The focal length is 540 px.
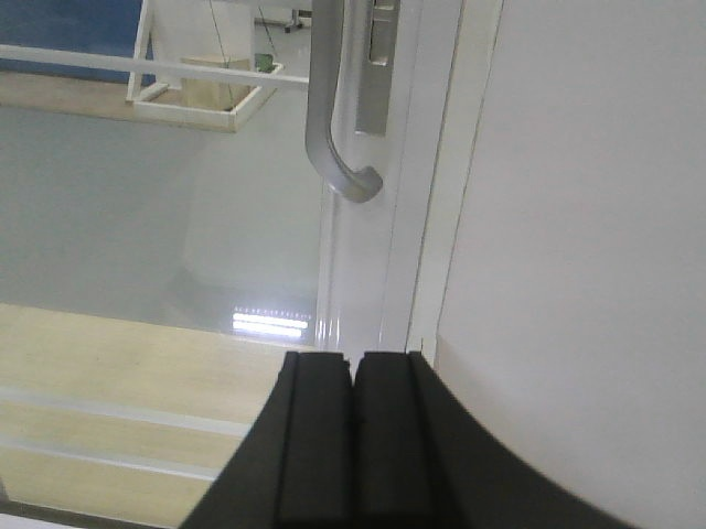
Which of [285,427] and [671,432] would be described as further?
[671,432]

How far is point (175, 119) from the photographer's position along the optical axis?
1.718 ft

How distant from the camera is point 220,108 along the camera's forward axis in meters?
0.514

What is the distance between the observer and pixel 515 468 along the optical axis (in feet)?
0.254

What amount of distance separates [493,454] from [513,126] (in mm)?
455

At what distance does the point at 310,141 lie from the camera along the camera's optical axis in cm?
46.2

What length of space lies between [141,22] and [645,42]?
42.8 cm

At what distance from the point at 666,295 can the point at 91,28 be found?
61.4 cm

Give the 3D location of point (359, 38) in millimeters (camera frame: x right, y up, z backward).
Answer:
(6, 177, -461)

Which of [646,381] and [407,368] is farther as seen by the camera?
[646,381]

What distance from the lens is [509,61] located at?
0.468 metres

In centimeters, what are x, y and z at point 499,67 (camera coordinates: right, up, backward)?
(12.7, 15.6, -47.2)

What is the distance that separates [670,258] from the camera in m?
0.543

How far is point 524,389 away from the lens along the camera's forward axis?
642 millimetres

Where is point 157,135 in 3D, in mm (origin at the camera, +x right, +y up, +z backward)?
(-190, 110, -535)

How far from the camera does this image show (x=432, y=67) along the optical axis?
464 millimetres

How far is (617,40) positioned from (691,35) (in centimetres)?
5.7

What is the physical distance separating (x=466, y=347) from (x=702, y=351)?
0.821ft

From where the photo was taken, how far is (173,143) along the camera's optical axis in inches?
21.17

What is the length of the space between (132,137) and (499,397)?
1.637 feet

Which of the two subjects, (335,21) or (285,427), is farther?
(335,21)

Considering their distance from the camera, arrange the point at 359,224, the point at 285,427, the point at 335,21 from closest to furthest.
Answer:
the point at 285,427 < the point at 335,21 < the point at 359,224

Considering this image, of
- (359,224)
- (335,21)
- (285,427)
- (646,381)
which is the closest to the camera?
(285,427)
